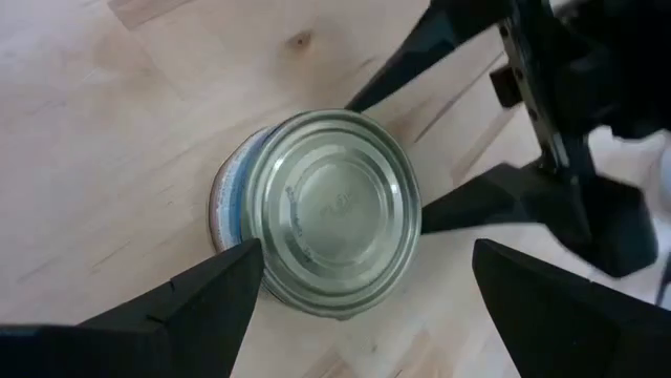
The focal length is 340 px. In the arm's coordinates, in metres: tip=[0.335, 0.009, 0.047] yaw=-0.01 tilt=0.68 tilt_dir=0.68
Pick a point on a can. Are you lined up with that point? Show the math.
Can: at (326, 210)
Spot straight below the gripper: (339, 246)
Error right in the picture ≈ -0.005 m
Error up in the picture ≈ 0.014 m
Picture right, in the arm's axes = (cos(yaw), sin(yaw)) = (cos(-0.01), sin(-0.01)) = (1.000, -0.010)
Picture up, in the arm's axes = (-sin(yaw), cos(yaw)) = (0.010, 1.000)
Move = error right × picture right + error up × picture up = -0.005 × (1.000, -0.010) + 0.014 × (0.010, 1.000) = (-0.005, 0.014) m
Target = tip + move = (0.335, 0.009) + (-0.005, 0.014) = (0.330, 0.023) m
Length of the move = √((-0.005)² + 0.014²) = 0.015 m
Lined up (within 0.02 m)? 0.015 < 0.02, so yes
